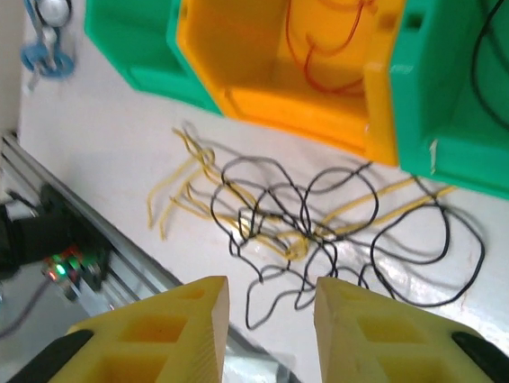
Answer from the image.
Seen from the wrist camera, the orange bin at [288, 33] is offset from the fingertips by 0.011 m to the right.
The sideways and vertical offset from the gripper's axis to the green plastic end bin at [461, 140] is 0.075 m to the right and 0.019 m up.
The orange bin at [288, 33] is at a depth of 0.238 m.
Depth-wise, along the approach, the green plastic end bin at [461, 140] lies in front of the fingers by 0.061 m.
The tool-frame vertical offset from the gripper line to the orange bin at [288, 33] comes out to 0.045 m up.
